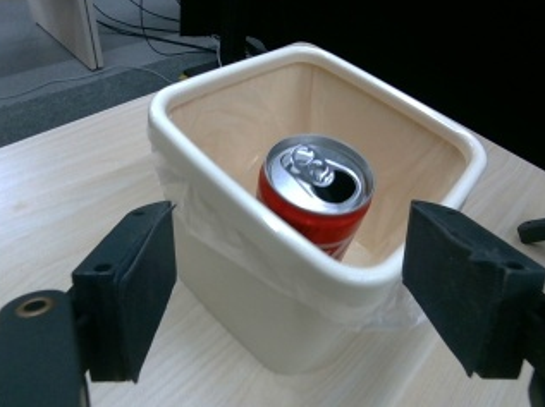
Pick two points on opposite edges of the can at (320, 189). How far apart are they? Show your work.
True size ~ 5.3 cm
Edge pixels: (266, 160), (364, 214)
Apparent size = sqrt((364 - 266)**2 + (214 - 160)**2) = 112 px
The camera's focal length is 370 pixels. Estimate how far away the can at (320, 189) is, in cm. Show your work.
Distance from the camera = focal length * true size / apparent size = 370 * 5.3 / 112 = 17.5 cm
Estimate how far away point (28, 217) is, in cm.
31.8
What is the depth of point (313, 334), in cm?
20.0
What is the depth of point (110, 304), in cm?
6.7
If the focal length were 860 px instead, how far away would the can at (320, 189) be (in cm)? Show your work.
Distance from the camera = focal length * true size / apparent size = 860 * 5.3 / 112 = 40.7 cm
